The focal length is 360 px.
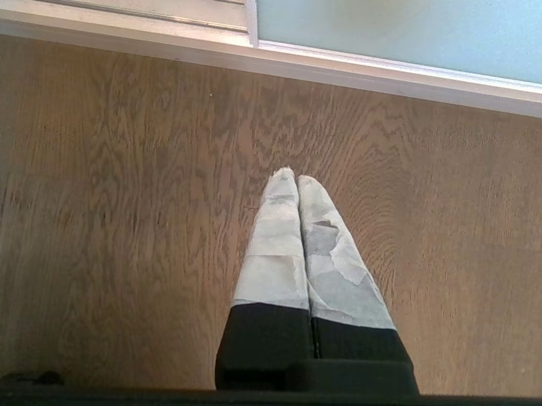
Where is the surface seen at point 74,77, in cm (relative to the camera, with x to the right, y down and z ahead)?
(-32.5, -20.7, 58.8)

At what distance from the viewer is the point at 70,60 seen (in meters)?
0.588

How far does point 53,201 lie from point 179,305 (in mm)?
266

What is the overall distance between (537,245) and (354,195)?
12.59 inches

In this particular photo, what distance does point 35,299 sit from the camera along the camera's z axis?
579 millimetres

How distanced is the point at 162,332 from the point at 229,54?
0.457m

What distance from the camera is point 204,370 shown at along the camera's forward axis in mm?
586

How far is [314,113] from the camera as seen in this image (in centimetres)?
59.9

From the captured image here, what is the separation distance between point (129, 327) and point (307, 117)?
0.452 metres

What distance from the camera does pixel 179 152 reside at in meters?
0.592

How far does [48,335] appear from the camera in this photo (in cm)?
57.9

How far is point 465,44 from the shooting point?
45.2cm

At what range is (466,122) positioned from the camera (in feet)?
1.995

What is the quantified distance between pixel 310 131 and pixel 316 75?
0.291 feet

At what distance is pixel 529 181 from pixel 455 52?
0.287 meters

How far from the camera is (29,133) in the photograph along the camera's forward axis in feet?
1.913

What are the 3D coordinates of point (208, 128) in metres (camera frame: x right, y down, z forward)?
(-0.103, -0.122, 0.594)

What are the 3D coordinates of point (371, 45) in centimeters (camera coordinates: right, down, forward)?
(13.3, -20.9, 48.6)
